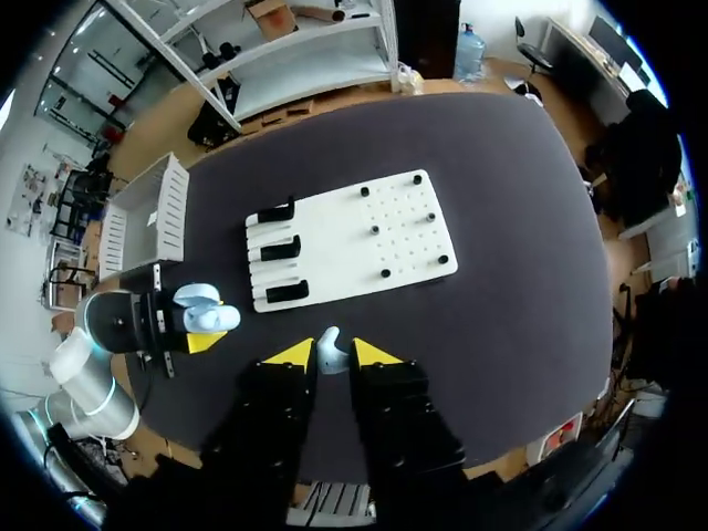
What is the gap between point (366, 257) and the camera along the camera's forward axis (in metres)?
0.313

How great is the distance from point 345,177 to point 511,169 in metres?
0.285

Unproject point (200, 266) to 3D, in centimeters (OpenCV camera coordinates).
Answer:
(-25.8, 1.5, 37.9)

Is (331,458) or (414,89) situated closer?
(331,458)

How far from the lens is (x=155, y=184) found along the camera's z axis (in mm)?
429

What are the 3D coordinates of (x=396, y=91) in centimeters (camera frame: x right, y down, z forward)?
(36.6, -108.6, 120.7)

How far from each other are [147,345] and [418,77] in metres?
1.704

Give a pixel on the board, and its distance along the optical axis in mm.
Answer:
(349,238), 323 mm

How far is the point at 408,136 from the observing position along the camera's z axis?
13.40 inches

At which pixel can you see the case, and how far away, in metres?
(205,319), 0.159 metres

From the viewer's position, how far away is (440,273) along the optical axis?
29.0 cm

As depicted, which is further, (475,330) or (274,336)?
(274,336)

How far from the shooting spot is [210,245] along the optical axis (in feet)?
1.251

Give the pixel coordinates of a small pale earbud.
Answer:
(330, 351)

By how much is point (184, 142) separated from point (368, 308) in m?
2.215

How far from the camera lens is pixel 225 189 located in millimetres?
398

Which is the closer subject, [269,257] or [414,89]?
[269,257]

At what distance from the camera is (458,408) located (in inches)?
9.99

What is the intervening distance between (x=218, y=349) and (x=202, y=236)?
0.690 ft

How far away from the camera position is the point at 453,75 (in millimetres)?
1134
